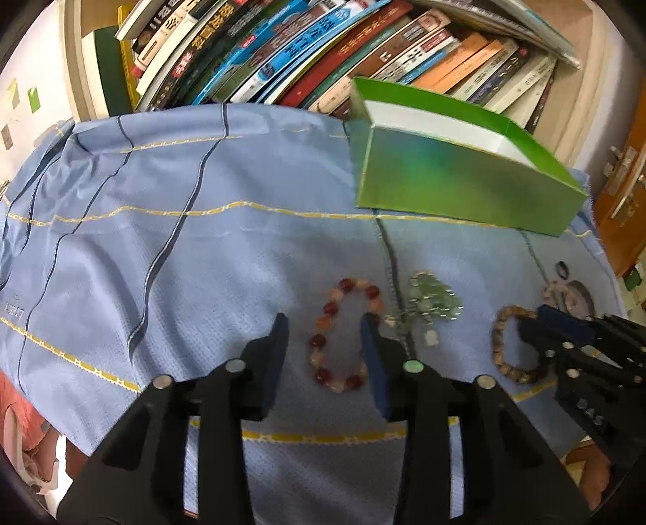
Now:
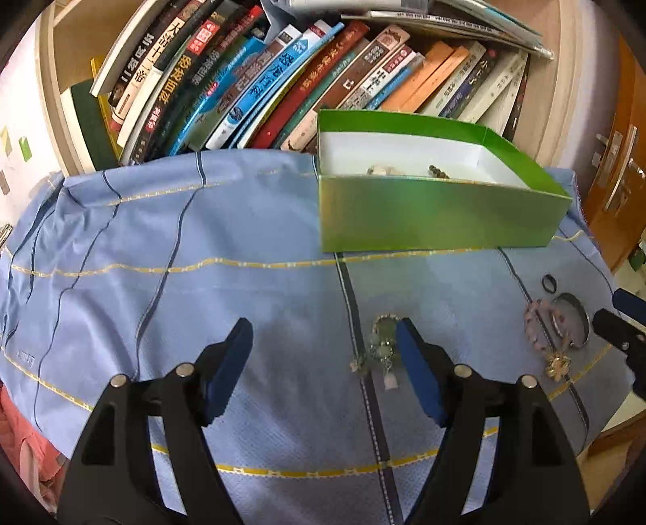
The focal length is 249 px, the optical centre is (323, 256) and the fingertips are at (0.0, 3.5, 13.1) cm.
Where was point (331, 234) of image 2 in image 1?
[370, 189]
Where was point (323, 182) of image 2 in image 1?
[373, 131]
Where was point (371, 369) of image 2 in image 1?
[410, 324]
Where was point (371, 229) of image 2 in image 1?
[411, 188]
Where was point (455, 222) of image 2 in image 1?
[484, 197]
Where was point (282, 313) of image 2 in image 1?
[314, 260]
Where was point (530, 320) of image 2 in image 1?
[547, 298]
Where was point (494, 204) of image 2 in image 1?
[520, 185]
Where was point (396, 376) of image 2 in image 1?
[437, 333]
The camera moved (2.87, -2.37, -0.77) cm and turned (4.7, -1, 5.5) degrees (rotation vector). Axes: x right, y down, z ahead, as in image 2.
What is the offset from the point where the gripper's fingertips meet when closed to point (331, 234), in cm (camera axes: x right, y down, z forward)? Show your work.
In image 1: (370, 189)
Lens distortion: small
Corrected for the turn = (370, 189) rotated by (-4.7, 1, -5.5) degrees = (368, 206)
Shift in x = 368 - 331 = 37 px
Pixels from centre = 368 - 323 = 45 px
Depth = (focal length * move right - pixels from centre * move ahead) / shift = (249 * 2.87 - 45 * (-0.77)) / 37 = (714.63 - (-34.65)) / 37 = 749.28 / 37 = 20.3 cm
Right of the camera = (x - centre x) * depth / focal length = (331 - 323) * 20.3 / 249 = 0.7 cm
Down from the camera = (y - centre y) * depth / focal length = (234 - 256) * 20.3 / 249 = -1.8 cm
Offset = (right, down, depth) - fingertips = (0.7, -1.8, 20.3) - (0.0, 3.5, 13.1) = (0.7, -5.3, 7.2) cm
Is that point where the fingertips would close? no
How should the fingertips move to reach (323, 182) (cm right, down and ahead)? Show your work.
In image 1: (373, 131)
Lens distortion: too large to triangulate
Estimated depth: about 16.0 cm
Right of the camera = (x - centre x) * depth / focal length = (323 - 323) * 16.0 / 249 = 0.0 cm
Down from the camera = (y - centre y) * depth / focal length = (182 - 256) * 16.0 / 249 = -4.8 cm
Offset = (right, down, depth) - fingertips = (0.0, -4.8, 16.0) - (0.0, 3.5, 13.1) = (0.0, -8.3, 2.9) cm
Is that point where the fingertips would close? no
